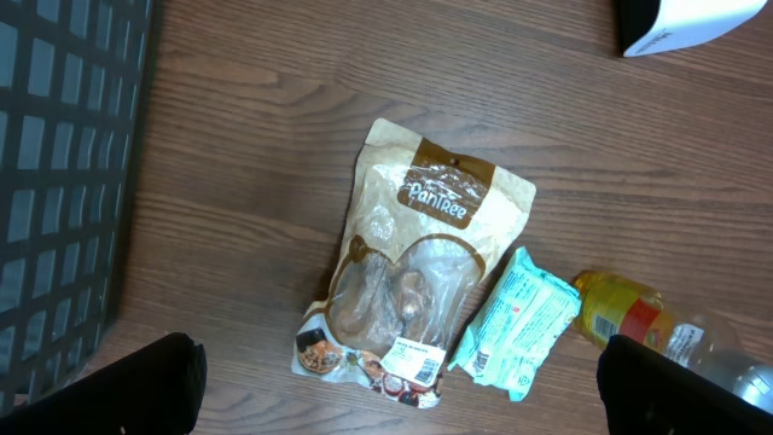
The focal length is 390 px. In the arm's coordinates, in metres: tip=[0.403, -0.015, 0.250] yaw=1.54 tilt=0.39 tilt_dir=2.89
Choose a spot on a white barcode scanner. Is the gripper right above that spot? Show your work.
White barcode scanner: at (664, 24)
Spot straight below the gripper: (362, 238)
Offset right in the image: about 0.226 m
Offset up in the image: about 0.167 m
Image right, in the arm's axes = (cos(yaw), sin(yaw)) = (cos(1.54), sin(1.54)) = (0.031, 1.000)
Image up, in the arm's axes = (-sin(yaw), cos(yaw)) = (-1.000, 0.031)
Move = offset right * image right + offset up * image up = 0.226 * (0.031, 1.000) + 0.167 * (-1.000, 0.031) = (-0.160, 0.231) m
Target = tip + move = (0.403, -0.015) + (-0.160, 0.231) = (0.243, 0.216) m
Length of the move = sqrt((-0.160)^2 + 0.231^2) = 0.281 m
Lined up (within 0.02 m)? 0.281 >= 0.02, so no
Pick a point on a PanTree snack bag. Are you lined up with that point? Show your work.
PanTree snack bag: at (441, 206)
Spot straight below the gripper: (362, 238)
Offset right in the image: about 0.066 m
Offset up in the image: about 0.026 m
Image right, in the arm's axes = (cos(yaw), sin(yaw)) = (cos(1.54), sin(1.54)) = (0.031, 1.000)
Image up, in the arm's axes = (-sin(yaw), cos(yaw)) = (-1.000, 0.031)
Move = offset right * image right + offset up * image up = 0.066 * (0.031, 1.000) + 0.026 * (-1.000, 0.031) = (-0.024, 0.067) m
Target = tip + move = (0.403, -0.015) + (-0.024, 0.067) = (0.379, 0.052) m
Length of the move = sqrt((-0.024)^2 + 0.067^2) = 0.071 m
Lined up (within 0.02 m)? 0.071 >= 0.02, so no
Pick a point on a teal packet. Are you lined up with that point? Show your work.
Teal packet: at (529, 309)
Spot straight below the gripper: (362, 238)
Offset right in the image: about 0.143 m
Offset up in the image: about -0.062 m
Image right, in the arm's axes = (cos(yaw), sin(yaw)) = (cos(1.54), sin(1.54)) = (0.031, 1.000)
Image up, in the arm's axes = (-sin(yaw), cos(yaw)) = (-1.000, 0.031)
Move = offset right * image right + offset up * image up = 0.143 * (0.031, 1.000) + (-0.062) * (-1.000, 0.031) = (0.066, 0.141) m
Target = tip + move = (0.403, -0.015) + (0.066, 0.141) = (0.469, 0.126) m
Length of the move = sqrt(0.066^2 + 0.141^2) = 0.156 m
Lined up (within 0.02 m)? 0.156 >= 0.02, so no
